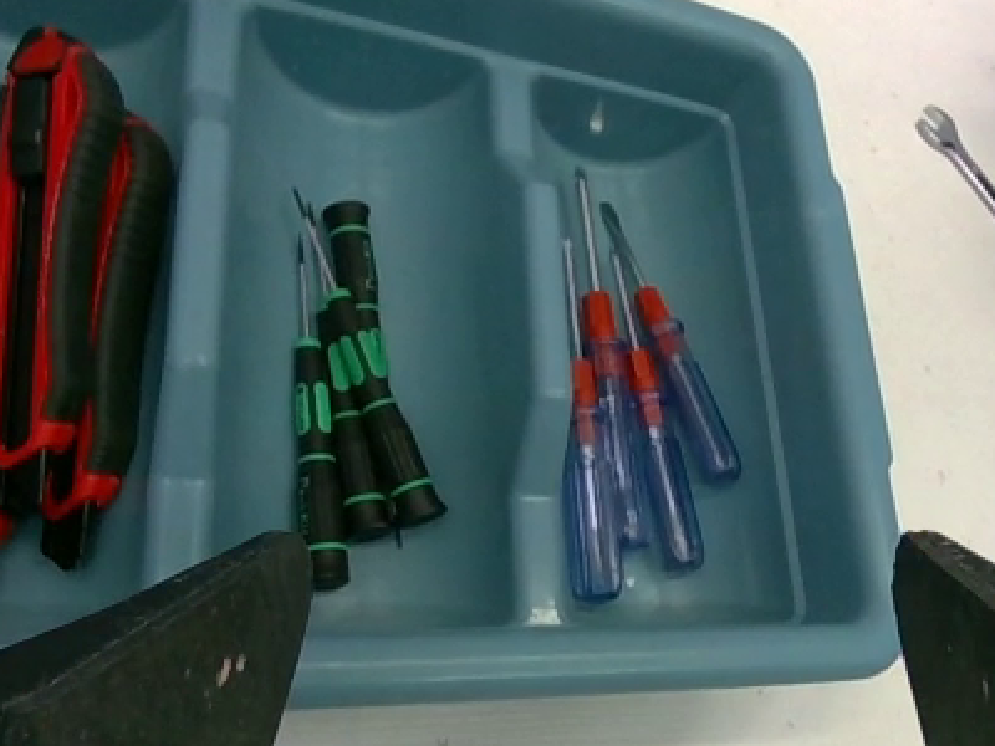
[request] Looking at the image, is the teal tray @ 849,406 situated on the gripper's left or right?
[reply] Right
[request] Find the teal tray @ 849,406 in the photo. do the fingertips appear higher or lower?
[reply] Lower
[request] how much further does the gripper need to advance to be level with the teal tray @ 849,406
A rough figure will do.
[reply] About 0.18 metres
